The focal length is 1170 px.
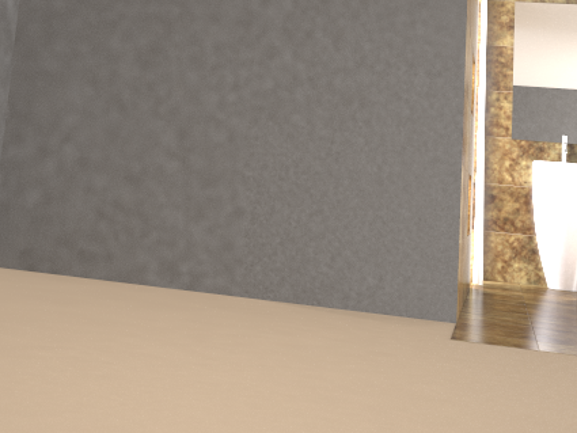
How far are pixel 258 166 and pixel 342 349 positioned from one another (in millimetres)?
1718

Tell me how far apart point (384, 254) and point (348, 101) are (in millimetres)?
733

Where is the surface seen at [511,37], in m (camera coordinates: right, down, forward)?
(1.76, -1.41, 9.46)

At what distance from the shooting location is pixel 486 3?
28.1 feet

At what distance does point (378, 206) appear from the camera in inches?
229

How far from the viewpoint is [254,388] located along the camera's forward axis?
10.9 feet

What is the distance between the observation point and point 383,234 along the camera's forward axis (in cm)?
581

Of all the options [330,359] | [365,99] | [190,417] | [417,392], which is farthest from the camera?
[365,99]

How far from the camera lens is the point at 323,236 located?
586 cm

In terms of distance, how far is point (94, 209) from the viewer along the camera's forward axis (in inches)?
238

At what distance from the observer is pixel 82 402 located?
113 inches

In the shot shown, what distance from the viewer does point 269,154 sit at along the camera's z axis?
590 cm

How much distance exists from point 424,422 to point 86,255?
3.23 meters

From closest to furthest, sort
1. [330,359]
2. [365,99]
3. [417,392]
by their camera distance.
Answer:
[417,392], [330,359], [365,99]

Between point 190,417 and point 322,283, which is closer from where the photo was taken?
point 190,417

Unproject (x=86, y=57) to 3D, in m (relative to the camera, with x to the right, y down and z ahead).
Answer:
(-1.04, -0.80, 6.06)

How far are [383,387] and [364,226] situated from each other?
2.26m

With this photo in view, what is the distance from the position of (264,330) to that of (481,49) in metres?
4.36

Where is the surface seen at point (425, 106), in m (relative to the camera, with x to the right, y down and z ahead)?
(0.66, -0.53, 5.78)

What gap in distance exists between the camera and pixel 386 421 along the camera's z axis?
3083 millimetres

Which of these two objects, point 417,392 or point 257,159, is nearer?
point 417,392

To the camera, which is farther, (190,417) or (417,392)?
(417,392)

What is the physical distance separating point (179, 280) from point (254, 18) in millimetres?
1339
